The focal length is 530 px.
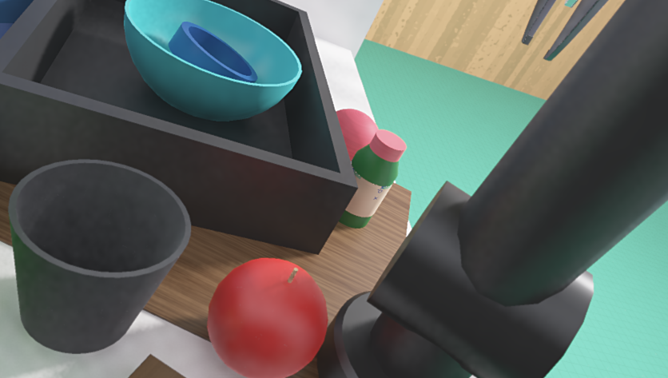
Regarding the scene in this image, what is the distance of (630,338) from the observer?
242.1 cm

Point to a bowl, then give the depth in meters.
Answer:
(195, 81), 0.454 meters

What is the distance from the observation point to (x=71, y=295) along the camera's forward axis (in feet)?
0.82

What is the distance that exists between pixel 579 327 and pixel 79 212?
0.28m

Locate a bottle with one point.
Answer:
(373, 177)

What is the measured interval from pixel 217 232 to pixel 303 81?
0.23 metres

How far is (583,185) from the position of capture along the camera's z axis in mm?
220

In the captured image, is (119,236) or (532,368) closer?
(532,368)

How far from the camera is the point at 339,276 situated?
43.9cm

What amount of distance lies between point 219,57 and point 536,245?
1.435 ft

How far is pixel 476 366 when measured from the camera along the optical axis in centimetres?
29.2

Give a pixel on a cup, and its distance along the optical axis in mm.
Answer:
(93, 236), 322 mm

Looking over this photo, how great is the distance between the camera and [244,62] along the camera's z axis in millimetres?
578

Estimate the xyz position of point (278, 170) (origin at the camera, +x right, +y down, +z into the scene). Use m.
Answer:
(-0.040, -0.013, 0.389)

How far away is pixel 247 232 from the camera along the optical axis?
1.382 feet

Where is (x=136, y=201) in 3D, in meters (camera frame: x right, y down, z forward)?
(-0.116, 0.007, 0.315)

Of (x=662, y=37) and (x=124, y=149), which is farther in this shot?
(x=124, y=149)

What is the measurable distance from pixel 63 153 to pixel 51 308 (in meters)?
0.13

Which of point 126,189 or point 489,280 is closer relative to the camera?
point 489,280

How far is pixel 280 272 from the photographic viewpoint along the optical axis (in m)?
0.31
